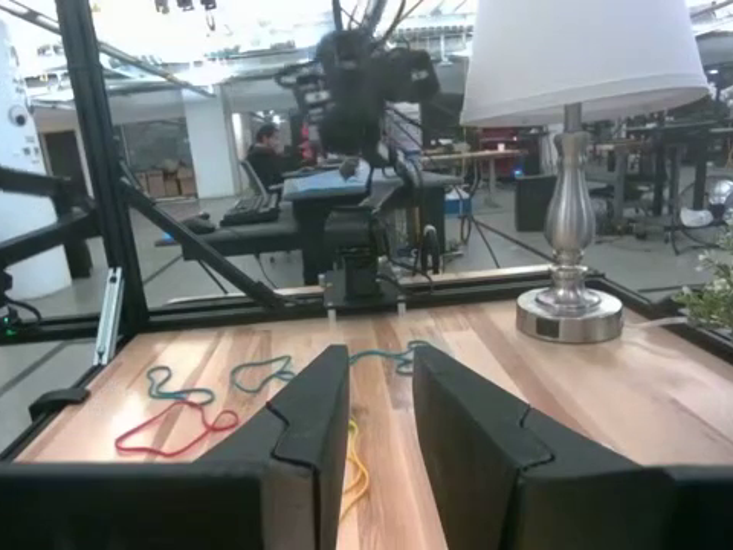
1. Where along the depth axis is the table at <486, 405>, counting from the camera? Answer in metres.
0.077m
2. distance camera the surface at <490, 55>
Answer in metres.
0.543m
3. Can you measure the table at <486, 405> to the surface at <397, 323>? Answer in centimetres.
64.7cm
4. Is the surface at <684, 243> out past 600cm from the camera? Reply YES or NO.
NO
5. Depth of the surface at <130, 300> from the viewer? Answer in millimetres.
729mm
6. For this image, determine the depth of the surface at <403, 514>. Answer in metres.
0.355m
